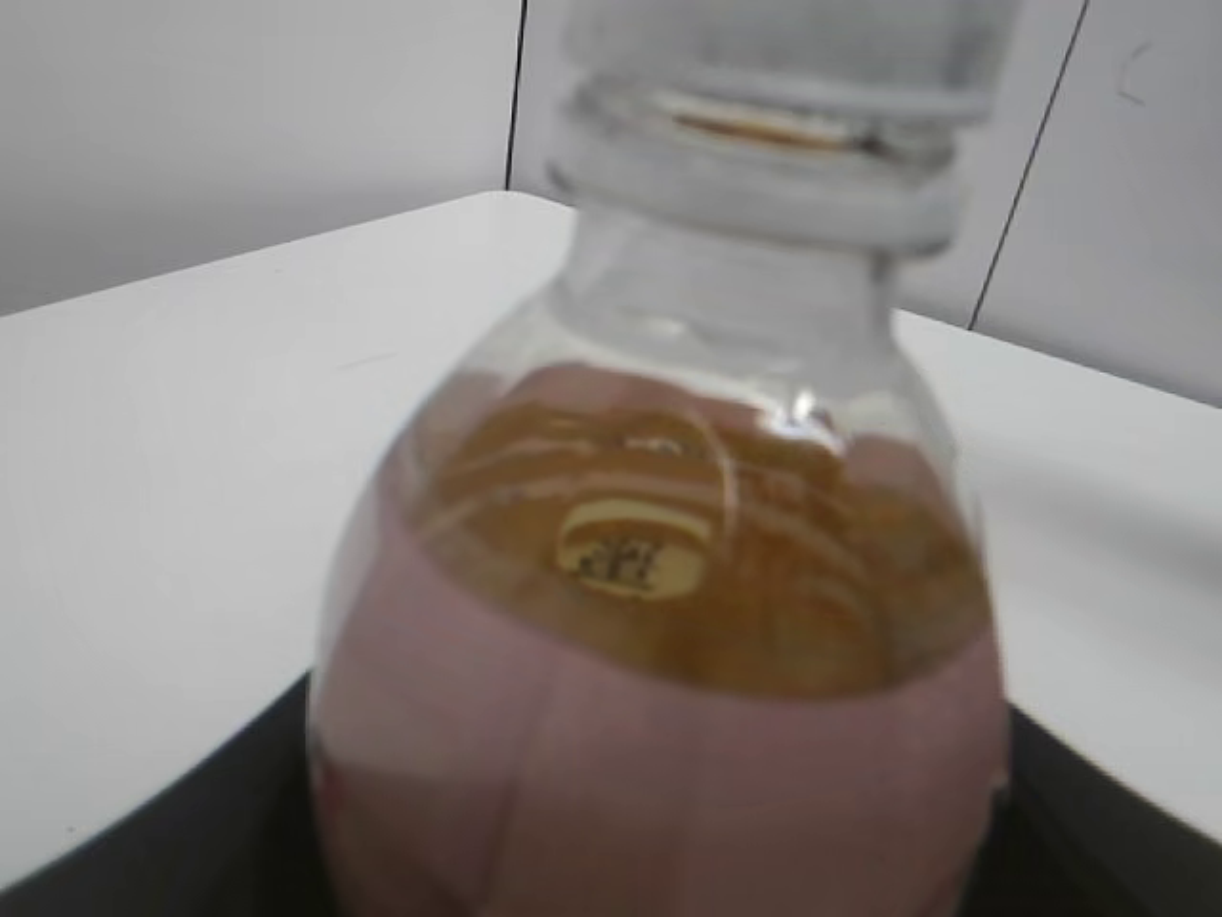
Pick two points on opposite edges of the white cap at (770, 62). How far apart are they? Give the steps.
Actual size ≈ 29.4 cm
Edge pixels: (577, 62), (1001, 62)
Apparent size = 1001 - 577 = 424 px
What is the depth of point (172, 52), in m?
0.54
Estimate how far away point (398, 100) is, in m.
0.68
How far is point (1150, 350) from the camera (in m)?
0.60
